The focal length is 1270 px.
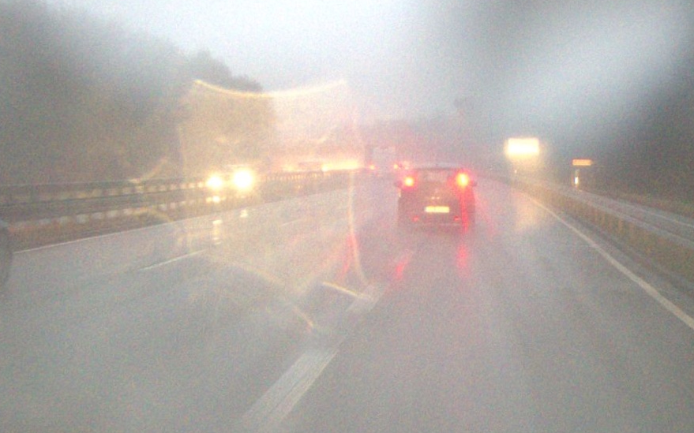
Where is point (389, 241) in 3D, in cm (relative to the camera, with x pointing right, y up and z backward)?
(87, -49, -2607)

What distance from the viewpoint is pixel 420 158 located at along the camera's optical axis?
85.6ft

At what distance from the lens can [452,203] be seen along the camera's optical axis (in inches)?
1025

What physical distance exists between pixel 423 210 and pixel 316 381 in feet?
56.8

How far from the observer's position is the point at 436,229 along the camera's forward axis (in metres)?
26.1

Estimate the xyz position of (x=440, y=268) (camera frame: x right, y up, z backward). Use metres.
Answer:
(1.90, -1.01, -26.08)

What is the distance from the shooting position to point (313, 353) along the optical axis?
10040mm

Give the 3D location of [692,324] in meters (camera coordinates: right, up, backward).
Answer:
(3.36, -1.02, -12.20)

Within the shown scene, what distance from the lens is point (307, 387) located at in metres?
8.66

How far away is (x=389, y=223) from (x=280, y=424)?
18.7 m

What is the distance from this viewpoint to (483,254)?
26.0 metres

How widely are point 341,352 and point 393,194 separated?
629 inches

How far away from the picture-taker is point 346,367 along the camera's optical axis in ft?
31.5

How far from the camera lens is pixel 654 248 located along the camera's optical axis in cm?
2069

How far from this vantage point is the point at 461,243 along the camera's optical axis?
2592 cm

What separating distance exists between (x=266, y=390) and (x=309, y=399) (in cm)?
35
